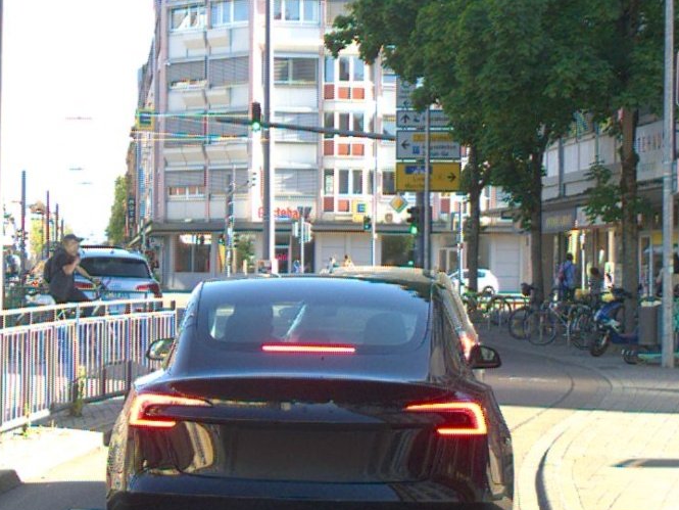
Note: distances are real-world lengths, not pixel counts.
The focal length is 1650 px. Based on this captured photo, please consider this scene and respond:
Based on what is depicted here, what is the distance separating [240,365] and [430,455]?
0.87m

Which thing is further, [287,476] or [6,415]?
[6,415]

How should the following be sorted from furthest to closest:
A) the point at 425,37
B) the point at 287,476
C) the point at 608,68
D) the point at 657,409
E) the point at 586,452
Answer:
the point at 425,37 → the point at 608,68 → the point at 657,409 → the point at 586,452 → the point at 287,476

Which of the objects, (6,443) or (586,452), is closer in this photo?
(6,443)

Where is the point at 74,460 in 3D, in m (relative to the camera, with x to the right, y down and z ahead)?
(-1.98, 1.46, 12.18)

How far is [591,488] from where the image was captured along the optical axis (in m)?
11.4

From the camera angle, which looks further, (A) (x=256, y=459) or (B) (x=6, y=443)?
(B) (x=6, y=443)

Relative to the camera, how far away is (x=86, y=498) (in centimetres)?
1039

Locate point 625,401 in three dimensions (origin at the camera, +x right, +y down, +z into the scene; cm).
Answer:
(315, 154, 1860)

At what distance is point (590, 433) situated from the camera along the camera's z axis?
1504 cm

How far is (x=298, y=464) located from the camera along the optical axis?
684 cm

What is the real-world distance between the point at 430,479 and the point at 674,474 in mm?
5913

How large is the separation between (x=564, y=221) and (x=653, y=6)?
17799 millimetres

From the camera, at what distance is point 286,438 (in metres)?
6.81

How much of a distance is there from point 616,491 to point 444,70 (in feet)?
78.5

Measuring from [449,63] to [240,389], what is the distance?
28.5 metres

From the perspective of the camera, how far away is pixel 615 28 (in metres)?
32.8

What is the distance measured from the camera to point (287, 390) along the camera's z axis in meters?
6.90

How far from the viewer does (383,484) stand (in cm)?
685

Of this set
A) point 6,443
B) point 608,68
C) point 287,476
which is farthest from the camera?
point 608,68

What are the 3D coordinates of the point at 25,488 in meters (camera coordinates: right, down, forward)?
(-2.09, 1.48, 10.82)

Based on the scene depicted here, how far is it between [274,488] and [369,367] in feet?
2.03

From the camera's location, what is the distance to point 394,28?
3775 centimetres
